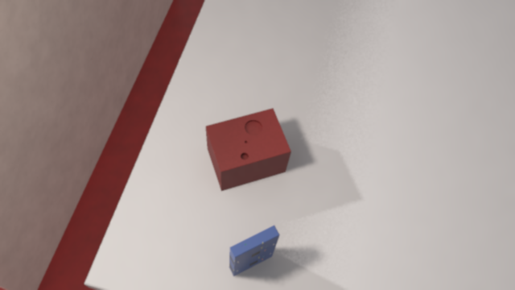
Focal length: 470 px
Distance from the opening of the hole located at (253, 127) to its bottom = 0.5 centimeters
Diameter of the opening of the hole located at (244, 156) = 1.2 centimeters
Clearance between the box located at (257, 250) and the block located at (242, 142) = 10.9 centimeters
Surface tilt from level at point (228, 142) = 0 deg
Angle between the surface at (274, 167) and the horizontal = 90 deg
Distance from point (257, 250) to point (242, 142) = 17.0 centimeters
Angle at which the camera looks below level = 63 deg
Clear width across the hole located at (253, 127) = 2.7 centimeters
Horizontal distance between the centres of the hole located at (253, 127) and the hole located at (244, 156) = 5.1 centimeters
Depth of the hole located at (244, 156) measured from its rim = 0.8 centimeters
